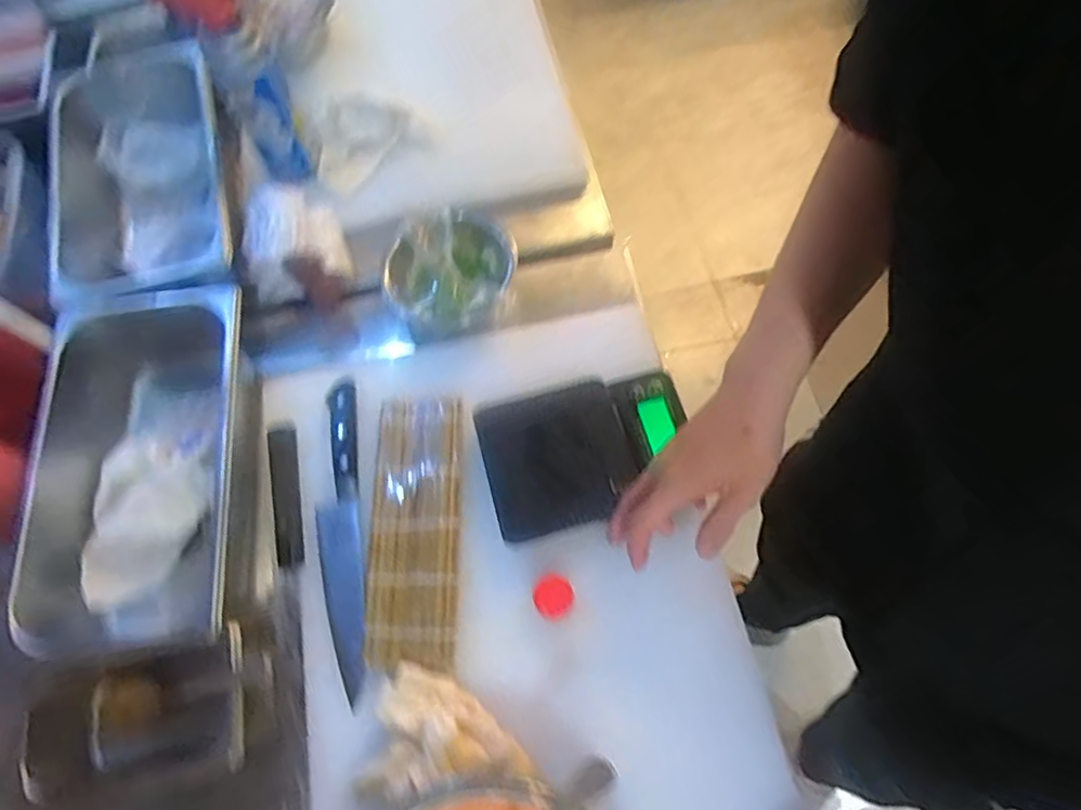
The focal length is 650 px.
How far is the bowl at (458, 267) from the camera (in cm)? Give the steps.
Opposite edges: (383, 270), (516, 270)
Actual size across the line of sight ≈ 14.5 cm
Size in pixels = 516 − 383 = 133 px
Distance from the camera = focal length × actual size ÷ size in pixels = 650 × 14.5 ÷ 133 = 70.9 cm
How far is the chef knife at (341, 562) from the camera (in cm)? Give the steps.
Opposite edges: (337, 381), (351, 706)
Actual size across the line of sight ≈ 30.7 cm
Size in pixels = √((351 − 337)² + (706 − 381)²) = 325 px
Distance from the camera = focal length × actual size ÷ size in pixels = 650 × 30.7 ÷ 325 = 61.4 cm
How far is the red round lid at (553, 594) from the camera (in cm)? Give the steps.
Opposite edges: (555, 572), (554, 620)
Actual size across the line of sight ≈ 4.2 cm
Size in pixels = √((555 − 554)² + (620 − 572)²) = 48 px
Distance from the camera = focal length × actual size ÷ size in pixels = 650 × 4.2 ÷ 48 = 56.9 cm
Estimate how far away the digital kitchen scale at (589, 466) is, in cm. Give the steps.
Opposite edges: (485, 472), (685, 420)
Actual size across the line of sight ≈ 19.5 cm
Size in pixels = √((685 − 485)² + (472 − 420)²) = 207 px
Distance from the camera = focal length × actual size ÷ size in pixels = 650 × 19.5 ÷ 207 = 61.2 cm
